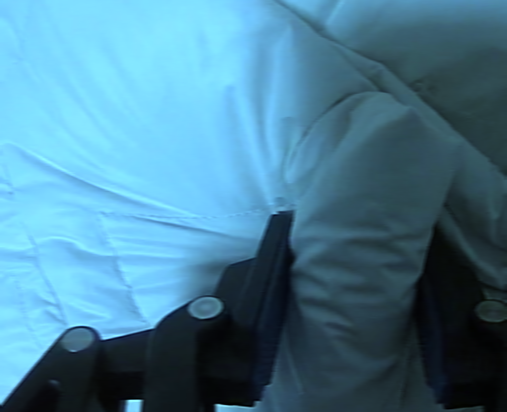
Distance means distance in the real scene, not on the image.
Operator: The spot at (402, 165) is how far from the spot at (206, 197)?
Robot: 73 mm
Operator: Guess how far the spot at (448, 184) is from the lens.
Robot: 100 mm
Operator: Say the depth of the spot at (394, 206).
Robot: 98 mm
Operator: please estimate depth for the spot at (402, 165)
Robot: 99 mm
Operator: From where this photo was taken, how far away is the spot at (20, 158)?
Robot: 195 mm
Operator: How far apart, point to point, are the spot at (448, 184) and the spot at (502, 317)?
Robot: 38 mm
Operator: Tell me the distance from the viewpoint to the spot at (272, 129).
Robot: 127 mm
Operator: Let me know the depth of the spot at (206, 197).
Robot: 150 mm
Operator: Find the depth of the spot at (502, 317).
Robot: 75 mm
